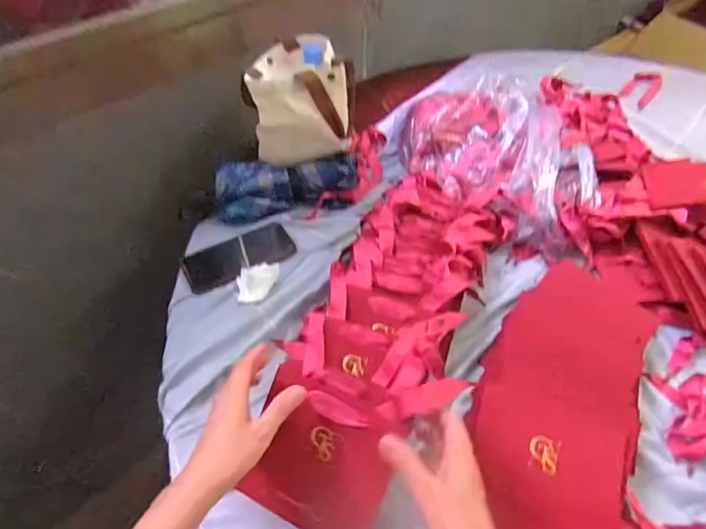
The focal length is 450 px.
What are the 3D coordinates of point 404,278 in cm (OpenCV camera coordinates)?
(6.7, 1.8, 59.1)

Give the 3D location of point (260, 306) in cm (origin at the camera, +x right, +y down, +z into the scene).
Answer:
(-12.8, 5.8, 62.2)

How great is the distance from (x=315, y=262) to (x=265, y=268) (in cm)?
7.9

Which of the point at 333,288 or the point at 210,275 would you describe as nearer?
the point at 333,288

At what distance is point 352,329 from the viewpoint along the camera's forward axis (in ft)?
1.78

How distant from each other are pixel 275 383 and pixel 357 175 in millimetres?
441

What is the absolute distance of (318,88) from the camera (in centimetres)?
66.7

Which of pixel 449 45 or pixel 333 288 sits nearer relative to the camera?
pixel 333 288

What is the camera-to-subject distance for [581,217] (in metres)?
0.66

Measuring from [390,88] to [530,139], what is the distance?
41.2 centimetres

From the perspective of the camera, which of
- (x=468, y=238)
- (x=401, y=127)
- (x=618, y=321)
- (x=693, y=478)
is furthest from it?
(x=401, y=127)

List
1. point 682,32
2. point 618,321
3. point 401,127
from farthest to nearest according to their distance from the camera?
point 682,32 > point 401,127 > point 618,321

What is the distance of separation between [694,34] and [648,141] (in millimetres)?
1014

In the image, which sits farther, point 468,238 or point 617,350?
point 468,238

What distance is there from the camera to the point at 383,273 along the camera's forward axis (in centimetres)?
59.4

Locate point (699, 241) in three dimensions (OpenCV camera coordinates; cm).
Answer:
(49.0, -3.3, 63.7)

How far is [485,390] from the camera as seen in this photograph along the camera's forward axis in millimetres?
483

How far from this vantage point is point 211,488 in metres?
0.33

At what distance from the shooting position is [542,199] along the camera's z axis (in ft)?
2.16

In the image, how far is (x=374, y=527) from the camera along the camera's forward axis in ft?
1.44

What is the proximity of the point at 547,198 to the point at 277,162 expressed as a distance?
1.392 feet

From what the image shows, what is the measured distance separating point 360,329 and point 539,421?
0.22 metres

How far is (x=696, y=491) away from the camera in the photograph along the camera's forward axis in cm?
47.4
